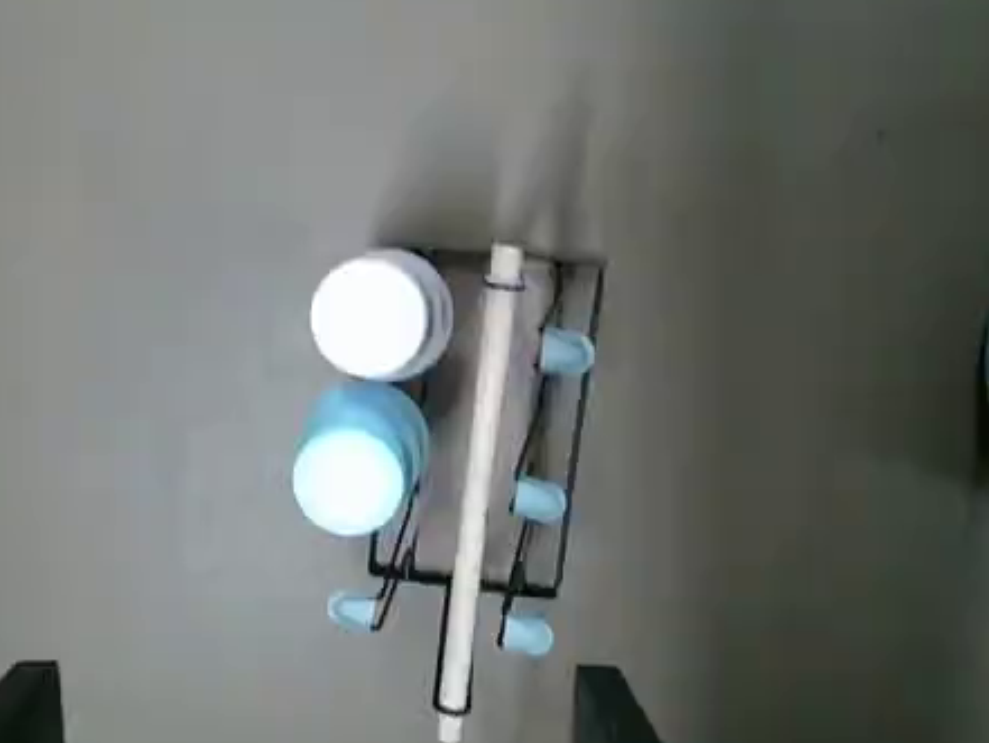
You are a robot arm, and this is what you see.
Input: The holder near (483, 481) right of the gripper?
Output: Yes
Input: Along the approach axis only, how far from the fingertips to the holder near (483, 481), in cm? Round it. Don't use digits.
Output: Twenty-six centimetres
